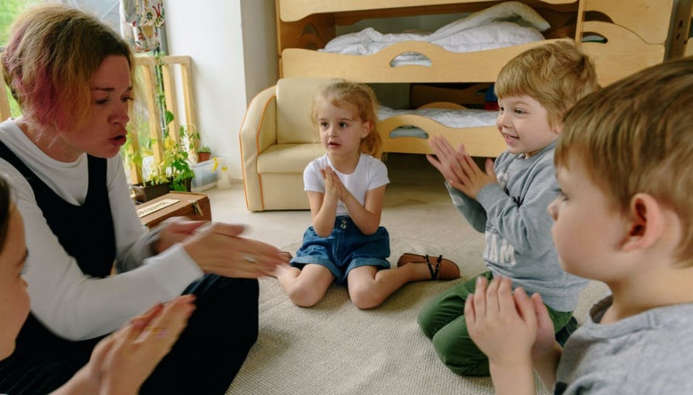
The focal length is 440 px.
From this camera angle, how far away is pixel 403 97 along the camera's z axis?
12.5 ft

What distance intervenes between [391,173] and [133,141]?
1713mm

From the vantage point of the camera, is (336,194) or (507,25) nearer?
(336,194)

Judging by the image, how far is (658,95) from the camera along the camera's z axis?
0.41 m

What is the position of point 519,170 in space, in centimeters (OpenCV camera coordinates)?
(42, -7, 105)

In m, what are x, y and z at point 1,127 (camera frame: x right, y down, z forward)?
(-0.64, -0.13, 0.81)

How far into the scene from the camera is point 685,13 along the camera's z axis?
2521 millimetres

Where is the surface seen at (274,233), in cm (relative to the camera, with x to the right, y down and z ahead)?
(-35, 17, 210)

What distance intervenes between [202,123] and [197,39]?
1.79 ft

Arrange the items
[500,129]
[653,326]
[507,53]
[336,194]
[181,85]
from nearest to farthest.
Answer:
[653,326]
[500,129]
[336,194]
[507,53]
[181,85]

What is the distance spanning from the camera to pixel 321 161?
1636mm

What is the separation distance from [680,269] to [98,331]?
2.88 feet

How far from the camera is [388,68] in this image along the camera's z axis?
2.56 meters

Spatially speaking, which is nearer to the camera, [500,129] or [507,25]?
[500,129]

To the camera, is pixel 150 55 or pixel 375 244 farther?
pixel 150 55

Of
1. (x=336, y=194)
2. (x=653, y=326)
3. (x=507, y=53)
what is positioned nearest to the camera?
(x=653, y=326)

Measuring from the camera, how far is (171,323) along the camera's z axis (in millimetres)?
568

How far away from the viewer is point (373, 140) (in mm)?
1690

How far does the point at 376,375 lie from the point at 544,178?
623 millimetres

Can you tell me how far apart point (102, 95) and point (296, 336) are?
2.67 ft

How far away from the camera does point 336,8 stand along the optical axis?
8.80 ft

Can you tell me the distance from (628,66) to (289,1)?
198 cm

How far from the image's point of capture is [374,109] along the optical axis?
167cm
